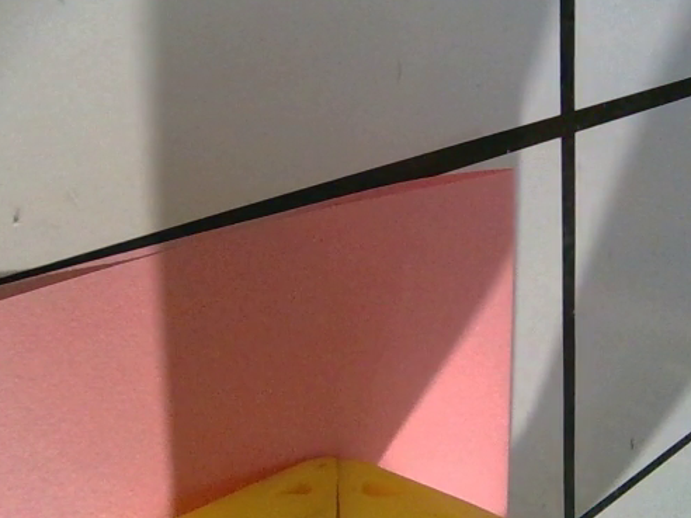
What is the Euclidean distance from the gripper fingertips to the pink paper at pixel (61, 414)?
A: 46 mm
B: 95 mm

A

